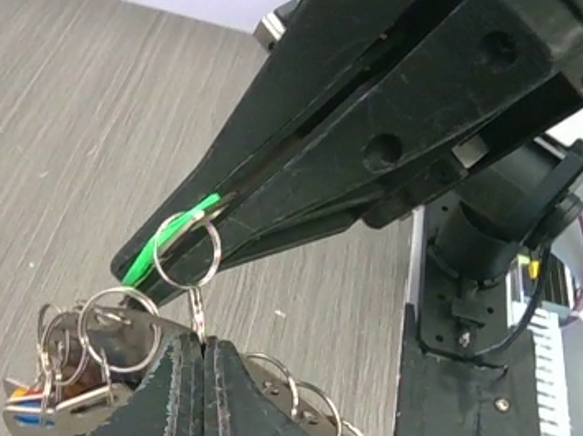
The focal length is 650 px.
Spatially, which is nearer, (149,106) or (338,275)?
(338,275)

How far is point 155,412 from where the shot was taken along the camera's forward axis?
3.64 inches

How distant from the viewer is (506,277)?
565 millimetres

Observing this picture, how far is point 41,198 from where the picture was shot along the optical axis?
1.699ft

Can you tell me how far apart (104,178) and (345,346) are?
0.246 meters

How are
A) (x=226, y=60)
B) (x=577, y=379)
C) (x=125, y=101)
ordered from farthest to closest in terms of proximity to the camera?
1. (x=226, y=60)
2. (x=125, y=101)
3. (x=577, y=379)

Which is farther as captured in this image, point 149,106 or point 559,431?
point 149,106

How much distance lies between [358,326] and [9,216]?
0.954 ft

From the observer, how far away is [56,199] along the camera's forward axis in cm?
52.0

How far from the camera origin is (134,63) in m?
0.657

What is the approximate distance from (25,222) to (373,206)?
0.380 metres

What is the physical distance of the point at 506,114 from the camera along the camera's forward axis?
0.175m

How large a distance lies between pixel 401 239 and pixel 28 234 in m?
0.313

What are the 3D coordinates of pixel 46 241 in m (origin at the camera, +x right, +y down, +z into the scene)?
(-0.193, 0.018, 0.492)

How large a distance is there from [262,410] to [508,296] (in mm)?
488

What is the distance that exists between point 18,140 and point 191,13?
0.303m

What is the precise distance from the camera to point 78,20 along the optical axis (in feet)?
2.249

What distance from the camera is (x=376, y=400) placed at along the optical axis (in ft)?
1.528

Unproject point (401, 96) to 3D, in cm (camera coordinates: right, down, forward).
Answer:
(2.3, -2.6, 14.7)

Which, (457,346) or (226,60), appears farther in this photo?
(226,60)

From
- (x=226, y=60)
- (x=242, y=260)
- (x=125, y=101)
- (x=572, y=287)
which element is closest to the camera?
(x=242, y=260)

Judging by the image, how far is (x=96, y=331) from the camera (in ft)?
0.562

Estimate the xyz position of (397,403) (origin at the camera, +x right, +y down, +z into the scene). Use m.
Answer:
(0.076, 0.135, 0.469)
